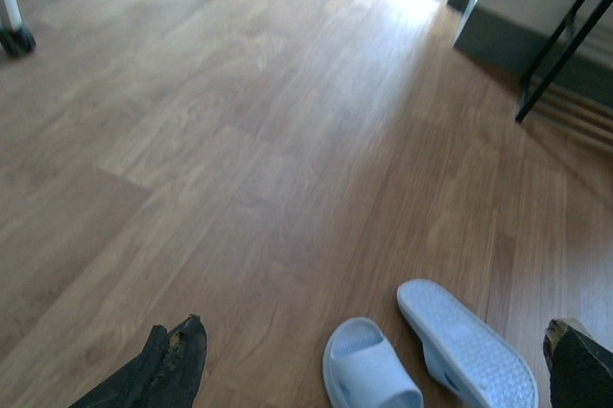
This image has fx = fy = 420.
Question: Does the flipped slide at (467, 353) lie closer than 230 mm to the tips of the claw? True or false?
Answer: false

